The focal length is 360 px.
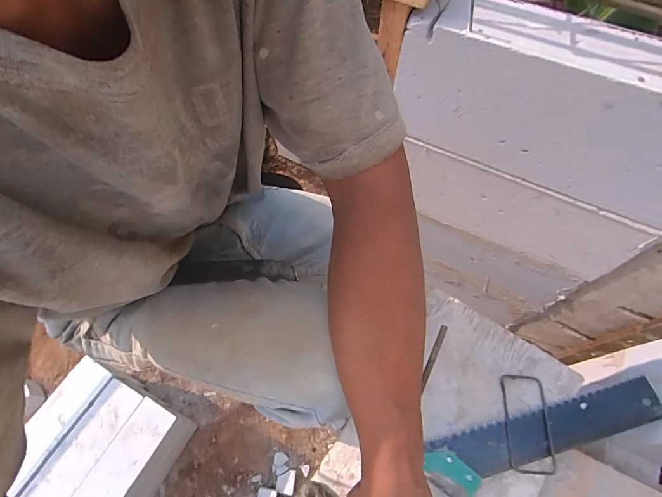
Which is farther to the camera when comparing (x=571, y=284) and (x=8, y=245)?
(x=571, y=284)

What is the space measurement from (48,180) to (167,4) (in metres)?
0.117

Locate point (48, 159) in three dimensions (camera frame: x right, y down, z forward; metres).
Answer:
(-0.152, -0.048, 0.195)

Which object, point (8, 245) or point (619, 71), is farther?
point (619, 71)

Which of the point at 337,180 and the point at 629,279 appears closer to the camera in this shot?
the point at 337,180

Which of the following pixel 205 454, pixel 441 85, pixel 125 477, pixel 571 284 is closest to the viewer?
pixel 441 85

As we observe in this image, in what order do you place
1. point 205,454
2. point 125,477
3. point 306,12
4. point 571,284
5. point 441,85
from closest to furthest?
point 306,12, point 441,85, point 571,284, point 125,477, point 205,454

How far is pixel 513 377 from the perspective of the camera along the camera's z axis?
64.1 cm

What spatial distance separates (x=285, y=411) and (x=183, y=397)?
2102 millimetres

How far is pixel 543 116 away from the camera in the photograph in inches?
19.88

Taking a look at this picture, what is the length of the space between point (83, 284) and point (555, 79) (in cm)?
55.0

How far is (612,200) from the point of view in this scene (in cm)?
54.8

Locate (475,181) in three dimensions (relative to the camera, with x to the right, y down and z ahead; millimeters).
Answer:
(261, -121, 657)

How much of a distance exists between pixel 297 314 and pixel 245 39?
20.6 cm

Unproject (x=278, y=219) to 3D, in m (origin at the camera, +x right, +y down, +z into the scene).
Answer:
(-0.075, -0.042, 0.517)

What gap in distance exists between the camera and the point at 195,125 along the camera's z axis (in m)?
0.263

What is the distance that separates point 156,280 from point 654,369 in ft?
2.705

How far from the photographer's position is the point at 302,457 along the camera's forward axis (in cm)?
212.1

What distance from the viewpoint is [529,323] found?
0.982m

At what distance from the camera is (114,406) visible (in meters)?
1.735

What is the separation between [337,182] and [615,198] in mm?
498

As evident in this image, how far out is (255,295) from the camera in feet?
1.096

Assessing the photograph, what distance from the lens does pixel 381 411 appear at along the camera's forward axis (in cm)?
26.4
